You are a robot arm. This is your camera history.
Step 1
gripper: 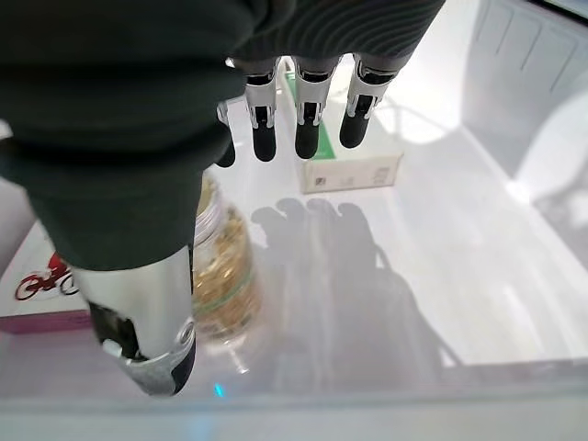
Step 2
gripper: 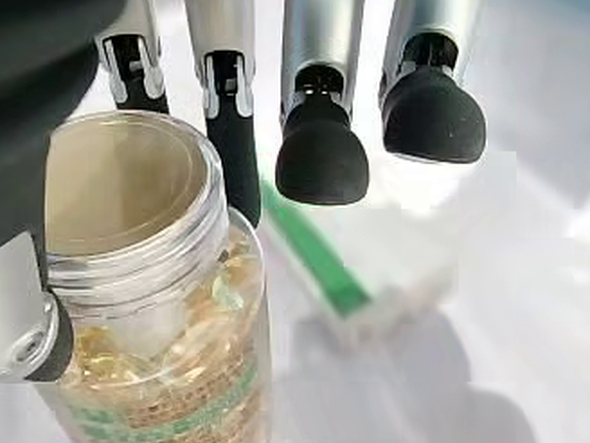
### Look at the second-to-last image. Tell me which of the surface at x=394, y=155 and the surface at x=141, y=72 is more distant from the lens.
The surface at x=394, y=155

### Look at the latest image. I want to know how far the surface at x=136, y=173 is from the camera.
Approximately 4.1 inches

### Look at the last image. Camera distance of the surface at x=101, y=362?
Approximately 3.9 inches

